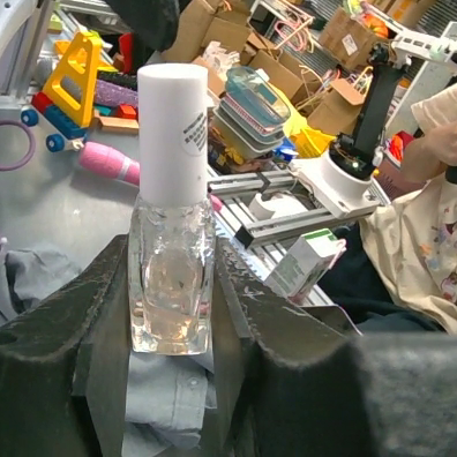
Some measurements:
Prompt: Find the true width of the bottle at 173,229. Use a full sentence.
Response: The breadth of the bottle at 173,229 is about 0.7 inches.

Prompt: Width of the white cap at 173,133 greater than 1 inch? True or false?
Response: false

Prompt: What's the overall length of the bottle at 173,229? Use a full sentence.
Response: The maximum extent of the bottle at 173,229 is roughly 2.8 inches.

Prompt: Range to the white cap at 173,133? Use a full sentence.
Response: Measured from the camera, the white cap at 173,133 is 4.2 inches away.

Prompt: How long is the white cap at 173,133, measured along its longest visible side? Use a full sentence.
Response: Based on the photo, the length of the white cap at 173,133 is estimated at 1.3 inches.

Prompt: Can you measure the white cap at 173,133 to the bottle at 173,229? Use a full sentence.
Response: The white cap at 173,133 and the bottle at 173,229 sit about 0.9 inches from each other.

